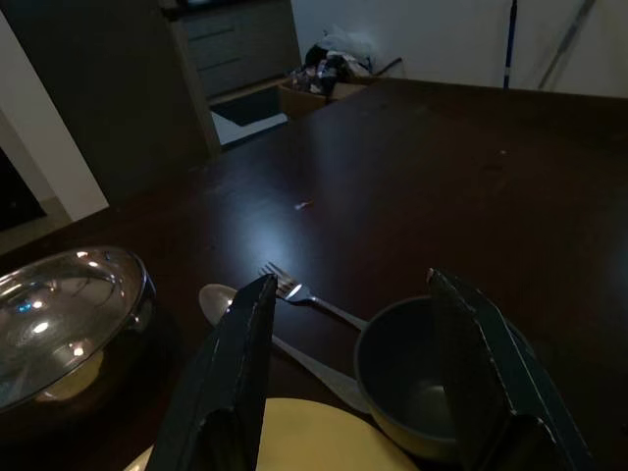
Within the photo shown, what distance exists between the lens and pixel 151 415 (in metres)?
0.285

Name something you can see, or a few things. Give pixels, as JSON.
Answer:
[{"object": "mug", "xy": [412, 373]}]

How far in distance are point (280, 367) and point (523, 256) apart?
23.2 centimetres

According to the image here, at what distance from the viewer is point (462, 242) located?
0.385 meters

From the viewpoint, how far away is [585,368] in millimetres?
257

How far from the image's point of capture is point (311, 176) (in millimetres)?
564

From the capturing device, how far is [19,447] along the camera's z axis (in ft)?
0.928

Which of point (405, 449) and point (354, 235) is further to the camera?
point (354, 235)

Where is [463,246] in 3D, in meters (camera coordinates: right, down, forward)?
(0.138, 0.012, 0.379)

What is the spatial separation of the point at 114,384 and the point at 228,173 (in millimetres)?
398

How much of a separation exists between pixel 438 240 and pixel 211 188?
1.118 feet

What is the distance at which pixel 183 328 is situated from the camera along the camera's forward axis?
0.354 meters

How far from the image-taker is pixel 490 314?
8.5 cm

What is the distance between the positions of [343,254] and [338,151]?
0.260 m

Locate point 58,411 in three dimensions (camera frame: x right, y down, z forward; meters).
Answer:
(-0.163, 0.112, 0.253)

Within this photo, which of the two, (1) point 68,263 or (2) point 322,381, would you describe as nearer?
(2) point 322,381

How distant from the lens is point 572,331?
0.282m
